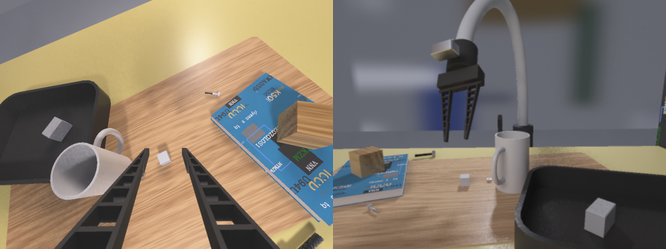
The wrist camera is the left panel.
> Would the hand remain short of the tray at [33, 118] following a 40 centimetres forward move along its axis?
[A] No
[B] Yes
[A] No
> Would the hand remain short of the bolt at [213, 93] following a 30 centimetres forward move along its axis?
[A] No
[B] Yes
[A] No
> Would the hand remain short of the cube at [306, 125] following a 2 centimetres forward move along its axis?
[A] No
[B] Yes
[A] No
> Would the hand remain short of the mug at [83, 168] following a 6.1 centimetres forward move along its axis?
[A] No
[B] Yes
[A] No
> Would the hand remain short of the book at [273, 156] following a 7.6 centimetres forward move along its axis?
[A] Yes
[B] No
[B] No
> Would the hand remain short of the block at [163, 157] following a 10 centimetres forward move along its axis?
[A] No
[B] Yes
[A] No
